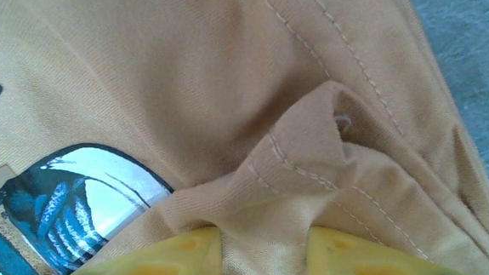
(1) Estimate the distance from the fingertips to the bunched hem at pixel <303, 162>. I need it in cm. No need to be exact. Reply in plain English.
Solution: The gap from the gripper tips to the bunched hem at pixel <303, 162> is around 3 centimeters.
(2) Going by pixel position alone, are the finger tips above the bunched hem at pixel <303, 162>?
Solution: No.
